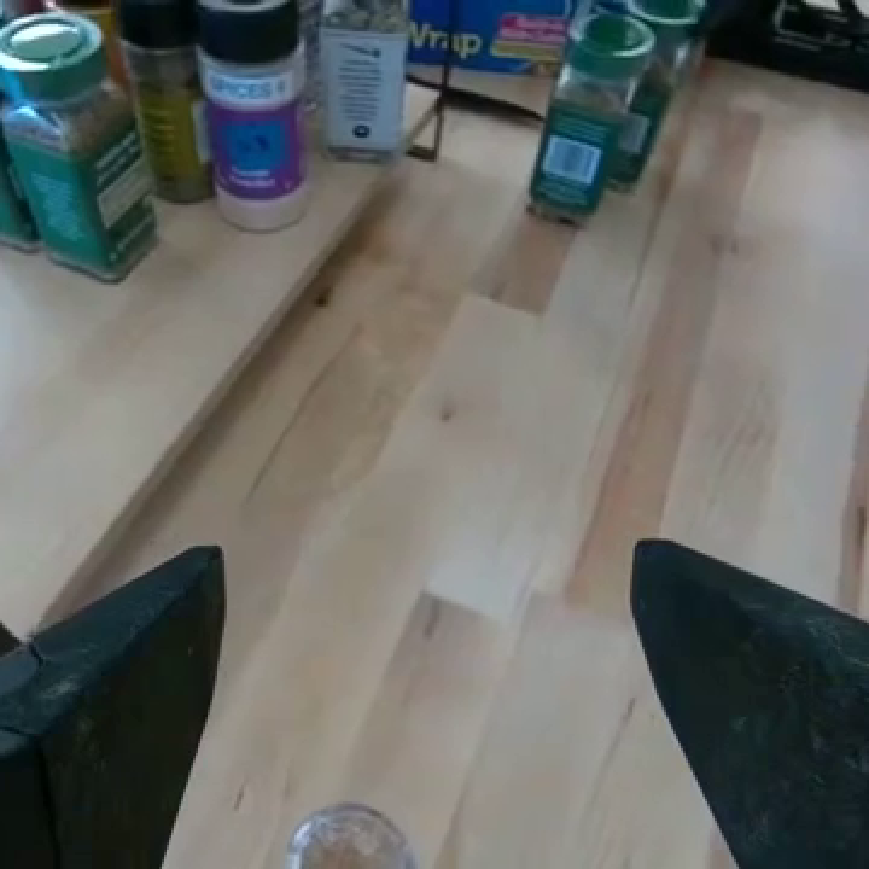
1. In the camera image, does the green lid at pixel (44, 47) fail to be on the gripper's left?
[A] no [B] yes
[A] no
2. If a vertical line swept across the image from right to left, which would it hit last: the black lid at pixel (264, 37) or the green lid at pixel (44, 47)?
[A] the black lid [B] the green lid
[B] the green lid
